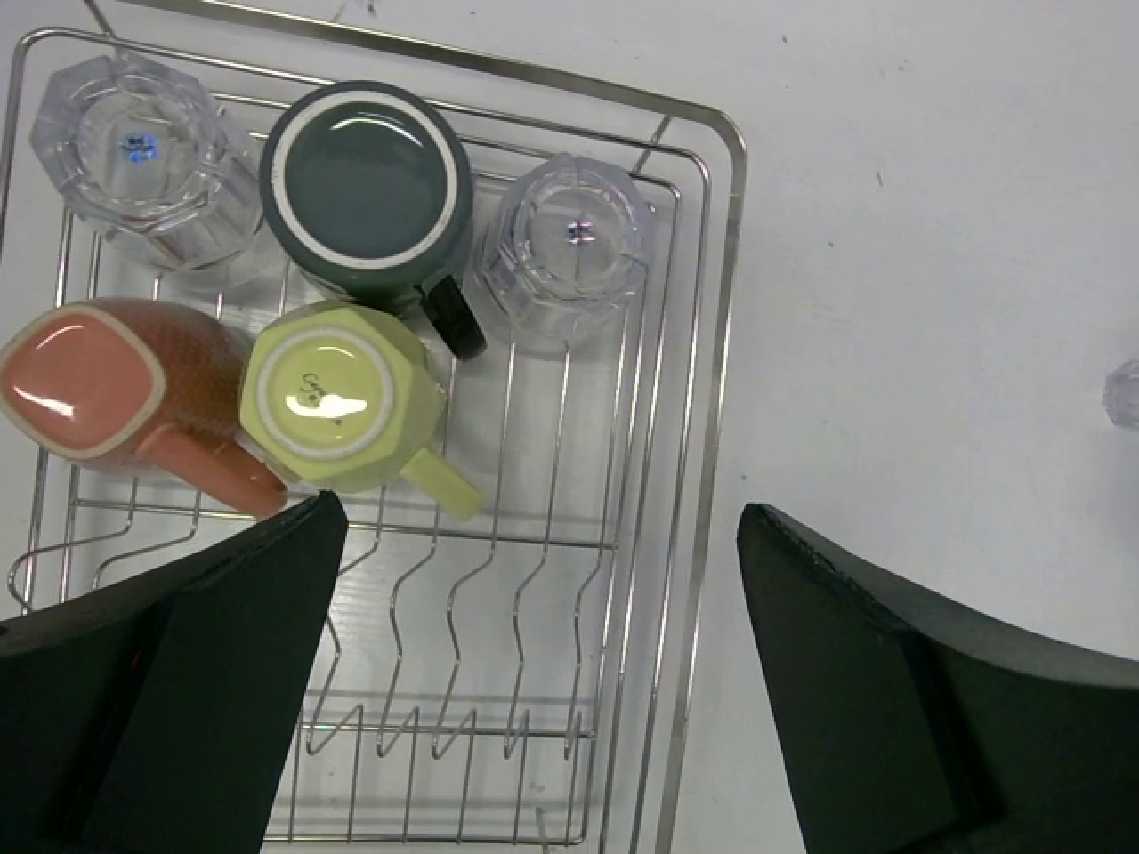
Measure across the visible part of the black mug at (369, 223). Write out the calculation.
True span ≈ 7.7 cm
Opposite edges: (272, 231), (471, 216)
Span in the image = √((471 − 272)² + (231 − 216)²) = 200 px
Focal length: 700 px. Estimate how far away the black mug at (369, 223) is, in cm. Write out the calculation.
Distance from the camera = focal length × true span / span in the image = 700 × 7.7 / 200 = 26.9 cm
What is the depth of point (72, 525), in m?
0.356
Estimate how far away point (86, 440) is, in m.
0.240
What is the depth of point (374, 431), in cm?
25.1
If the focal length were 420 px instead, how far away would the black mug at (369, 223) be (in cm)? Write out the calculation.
Distance from the camera = focal length × true span / span in the image = 420 × 7.7 / 200 = 16.2 cm
